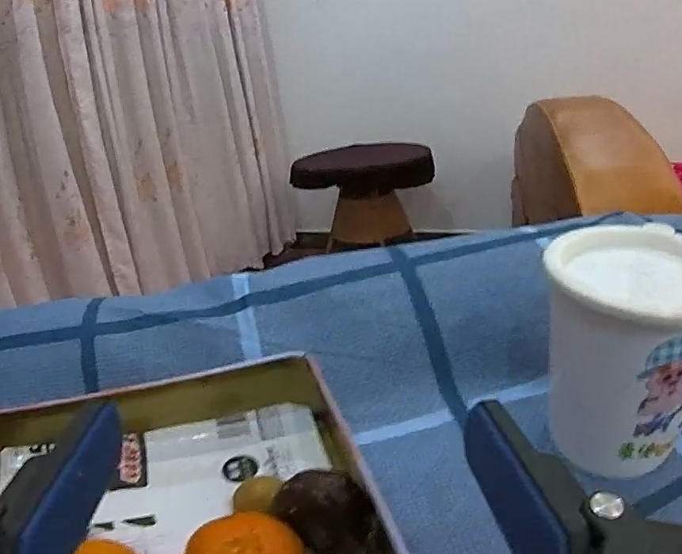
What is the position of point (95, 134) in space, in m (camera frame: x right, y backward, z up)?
(-0.743, -1.306, 0.441)

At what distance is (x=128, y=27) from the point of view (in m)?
1.413

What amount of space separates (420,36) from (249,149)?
1005mm

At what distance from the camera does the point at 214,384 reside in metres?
0.245

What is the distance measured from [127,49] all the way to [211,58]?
0.534 metres

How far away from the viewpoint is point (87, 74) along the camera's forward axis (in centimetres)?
125.6

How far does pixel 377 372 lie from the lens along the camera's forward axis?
27.6 cm

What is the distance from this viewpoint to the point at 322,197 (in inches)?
101.57

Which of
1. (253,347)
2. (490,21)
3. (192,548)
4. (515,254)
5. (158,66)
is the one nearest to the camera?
(192,548)

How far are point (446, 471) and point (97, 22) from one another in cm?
163.1

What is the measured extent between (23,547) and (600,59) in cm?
253.1

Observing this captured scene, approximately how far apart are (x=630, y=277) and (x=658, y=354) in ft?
0.145

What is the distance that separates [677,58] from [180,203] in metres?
2.417

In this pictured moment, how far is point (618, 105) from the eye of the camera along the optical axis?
3.704 ft

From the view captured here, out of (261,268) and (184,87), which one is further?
(261,268)

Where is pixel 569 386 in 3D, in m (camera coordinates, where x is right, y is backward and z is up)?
(0.105, -0.200, -0.049)

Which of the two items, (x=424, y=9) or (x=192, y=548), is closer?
(x=192, y=548)

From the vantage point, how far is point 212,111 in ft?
6.416

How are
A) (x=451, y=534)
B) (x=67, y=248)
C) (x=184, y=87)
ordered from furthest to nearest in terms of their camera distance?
(x=184, y=87) → (x=67, y=248) → (x=451, y=534)

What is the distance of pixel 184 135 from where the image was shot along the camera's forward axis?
1.815 m

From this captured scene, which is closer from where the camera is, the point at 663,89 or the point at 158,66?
the point at 158,66

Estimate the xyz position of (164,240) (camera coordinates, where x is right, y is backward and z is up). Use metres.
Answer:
(-0.643, -1.690, 0.134)

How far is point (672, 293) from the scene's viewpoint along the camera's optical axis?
169 mm
